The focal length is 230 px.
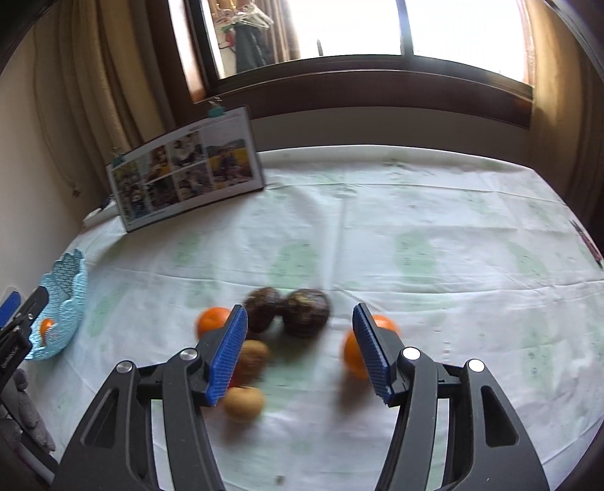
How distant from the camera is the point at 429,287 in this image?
0.180 metres

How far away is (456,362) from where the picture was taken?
0.126 metres

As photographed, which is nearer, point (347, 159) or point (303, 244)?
point (303, 244)

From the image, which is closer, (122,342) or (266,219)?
(122,342)

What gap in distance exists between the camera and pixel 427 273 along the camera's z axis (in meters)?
0.191

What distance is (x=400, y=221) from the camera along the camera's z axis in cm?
24.8

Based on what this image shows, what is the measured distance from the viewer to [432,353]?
0.449 ft

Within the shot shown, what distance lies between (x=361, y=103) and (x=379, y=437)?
709 mm

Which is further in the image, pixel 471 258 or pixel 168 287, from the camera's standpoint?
pixel 168 287

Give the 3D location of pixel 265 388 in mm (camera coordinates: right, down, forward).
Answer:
(-25, 99, 144)

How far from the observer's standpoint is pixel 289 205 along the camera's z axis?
310 mm

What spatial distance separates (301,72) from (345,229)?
656 mm

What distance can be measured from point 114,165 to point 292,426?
472mm

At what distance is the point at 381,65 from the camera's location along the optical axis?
0.528 meters

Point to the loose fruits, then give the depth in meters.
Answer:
(305, 313), 0.162 meters

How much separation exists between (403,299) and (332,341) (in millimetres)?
69

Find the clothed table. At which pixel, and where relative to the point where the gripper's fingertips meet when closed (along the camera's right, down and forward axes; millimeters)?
[415,235], offset (123, -52, 100)

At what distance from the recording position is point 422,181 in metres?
0.304

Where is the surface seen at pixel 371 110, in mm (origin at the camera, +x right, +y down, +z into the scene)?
(202, -392, 552)
